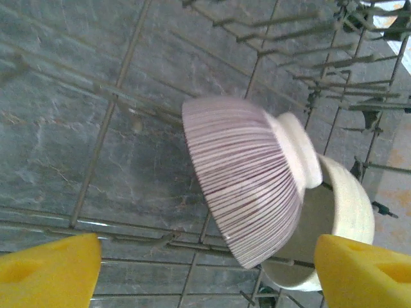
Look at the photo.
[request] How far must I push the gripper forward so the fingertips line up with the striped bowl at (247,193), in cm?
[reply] Roughly 2.8 cm.
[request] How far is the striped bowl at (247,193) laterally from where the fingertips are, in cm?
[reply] Right 1.8 cm.
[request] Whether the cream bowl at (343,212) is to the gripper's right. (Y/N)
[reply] Y.
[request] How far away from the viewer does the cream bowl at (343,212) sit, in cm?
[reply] Roughly 17.5 cm.
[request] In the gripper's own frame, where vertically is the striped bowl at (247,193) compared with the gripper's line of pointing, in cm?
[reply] Up 0.4 cm.
